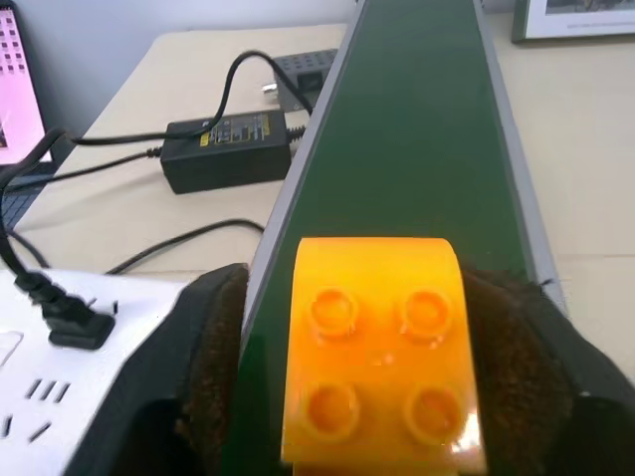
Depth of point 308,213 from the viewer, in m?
approx. 0.156 metres
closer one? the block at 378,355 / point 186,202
the block at 378,355
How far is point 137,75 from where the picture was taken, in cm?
approx. 47.6 centimetres
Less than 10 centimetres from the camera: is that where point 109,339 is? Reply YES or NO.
NO
